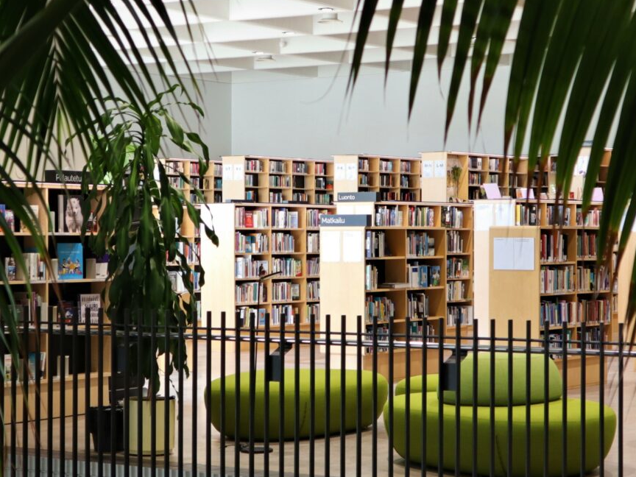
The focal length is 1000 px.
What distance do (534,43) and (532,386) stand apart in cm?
611

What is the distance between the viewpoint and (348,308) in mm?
11787

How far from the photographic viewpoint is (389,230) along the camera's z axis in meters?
12.8

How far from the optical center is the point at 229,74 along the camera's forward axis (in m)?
25.8

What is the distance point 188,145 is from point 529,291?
18.2 ft

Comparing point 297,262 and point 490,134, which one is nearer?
point 297,262

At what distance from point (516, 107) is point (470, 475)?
19.1 ft

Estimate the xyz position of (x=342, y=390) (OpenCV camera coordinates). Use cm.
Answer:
(12, 71, 467)

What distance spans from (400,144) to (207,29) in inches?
248

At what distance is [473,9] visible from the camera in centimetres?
70

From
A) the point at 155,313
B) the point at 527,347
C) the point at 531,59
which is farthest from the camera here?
the point at 155,313

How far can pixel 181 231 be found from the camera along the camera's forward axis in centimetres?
1433

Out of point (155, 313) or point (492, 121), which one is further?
point (492, 121)

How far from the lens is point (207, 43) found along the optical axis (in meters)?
0.72

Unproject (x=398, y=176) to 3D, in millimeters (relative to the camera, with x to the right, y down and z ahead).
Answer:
(1747, -1348, 21571)

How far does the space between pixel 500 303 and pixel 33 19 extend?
33.6ft

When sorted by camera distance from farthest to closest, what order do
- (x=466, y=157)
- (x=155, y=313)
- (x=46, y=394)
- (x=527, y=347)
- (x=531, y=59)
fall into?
(x=466, y=157) > (x=46, y=394) > (x=155, y=313) > (x=527, y=347) > (x=531, y=59)

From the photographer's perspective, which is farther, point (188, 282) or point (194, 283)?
point (194, 283)

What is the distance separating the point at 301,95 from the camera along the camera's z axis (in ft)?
81.3

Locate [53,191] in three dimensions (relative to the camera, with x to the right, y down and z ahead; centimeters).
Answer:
(-224, -40, 849)

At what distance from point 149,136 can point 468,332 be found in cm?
897

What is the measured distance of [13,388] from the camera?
9.04ft

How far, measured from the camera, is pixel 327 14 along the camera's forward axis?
1736cm
